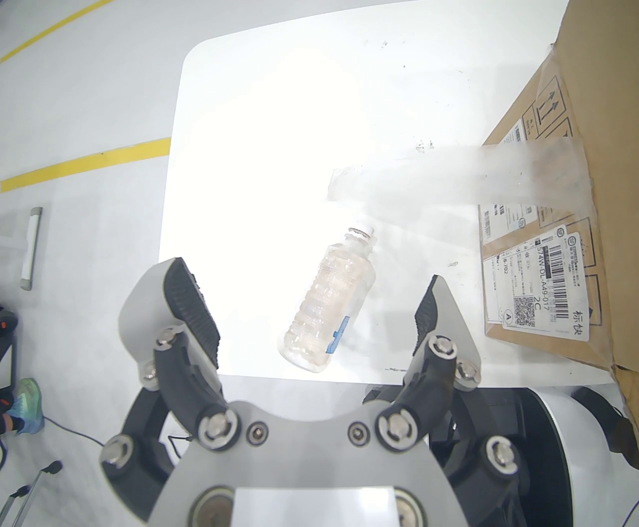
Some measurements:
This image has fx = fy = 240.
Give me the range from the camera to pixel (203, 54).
0.424 m
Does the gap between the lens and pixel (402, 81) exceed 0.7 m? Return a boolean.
false
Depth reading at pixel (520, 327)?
0.210 m
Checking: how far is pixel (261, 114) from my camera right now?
0.381 m
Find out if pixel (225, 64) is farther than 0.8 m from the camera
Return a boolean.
false
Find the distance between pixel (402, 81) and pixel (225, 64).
0.309 m
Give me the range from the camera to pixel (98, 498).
0.965 m
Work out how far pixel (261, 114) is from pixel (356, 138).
0.162 m
